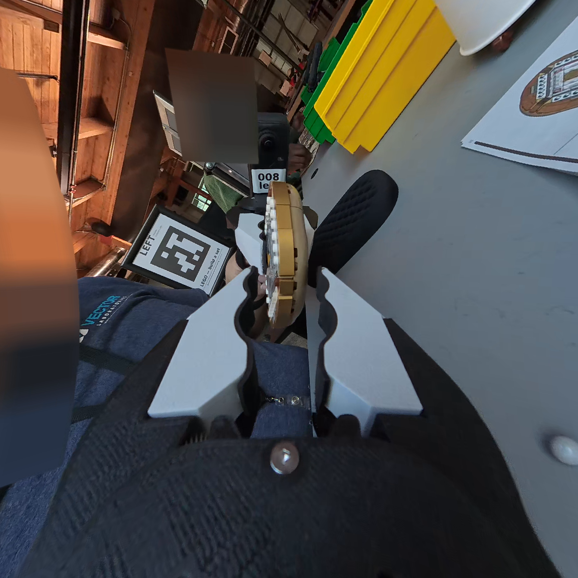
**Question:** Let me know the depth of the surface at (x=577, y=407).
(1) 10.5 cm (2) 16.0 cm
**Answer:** 1

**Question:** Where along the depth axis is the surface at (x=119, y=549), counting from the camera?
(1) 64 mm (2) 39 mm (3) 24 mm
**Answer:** 2

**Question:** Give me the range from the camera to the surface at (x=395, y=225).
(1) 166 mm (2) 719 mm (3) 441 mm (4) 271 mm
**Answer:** 4

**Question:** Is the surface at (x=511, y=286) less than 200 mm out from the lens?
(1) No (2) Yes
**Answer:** 2

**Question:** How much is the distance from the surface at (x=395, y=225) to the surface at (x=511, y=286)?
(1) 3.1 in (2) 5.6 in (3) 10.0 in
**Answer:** 2

